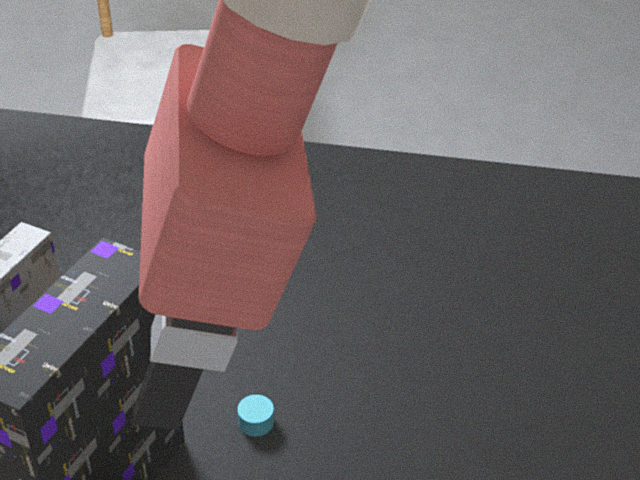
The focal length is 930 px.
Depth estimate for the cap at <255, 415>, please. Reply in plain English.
I'd estimate 84.1 centimetres.
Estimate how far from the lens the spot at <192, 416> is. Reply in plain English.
Estimated at 86.4 centimetres.
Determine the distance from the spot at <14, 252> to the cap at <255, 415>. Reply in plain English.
Close to 28.1 centimetres.
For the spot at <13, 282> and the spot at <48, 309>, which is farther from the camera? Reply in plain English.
The farther one is the spot at <13, 282>.
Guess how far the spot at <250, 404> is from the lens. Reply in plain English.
About 85.1 centimetres from the camera.
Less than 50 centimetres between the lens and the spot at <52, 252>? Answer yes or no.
No
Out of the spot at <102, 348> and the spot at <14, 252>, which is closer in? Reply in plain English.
That would be the spot at <102, 348>.
